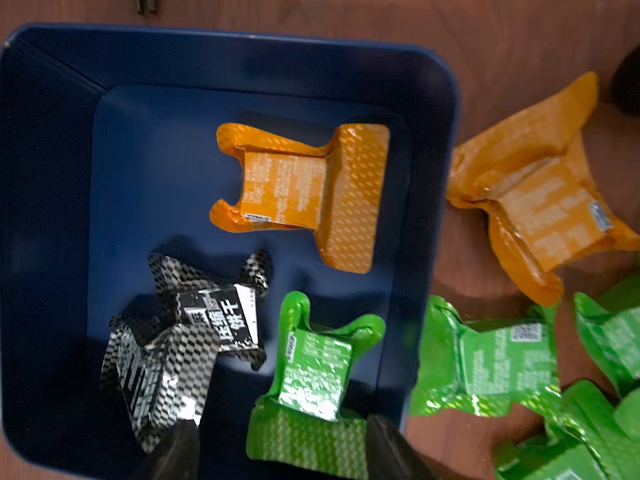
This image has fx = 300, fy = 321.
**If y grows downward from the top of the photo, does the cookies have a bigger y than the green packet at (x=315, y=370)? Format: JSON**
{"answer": "no"}

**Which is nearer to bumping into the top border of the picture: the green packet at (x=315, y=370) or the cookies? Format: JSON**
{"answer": "the cookies"}

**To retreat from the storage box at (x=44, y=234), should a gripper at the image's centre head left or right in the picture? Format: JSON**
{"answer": "right"}

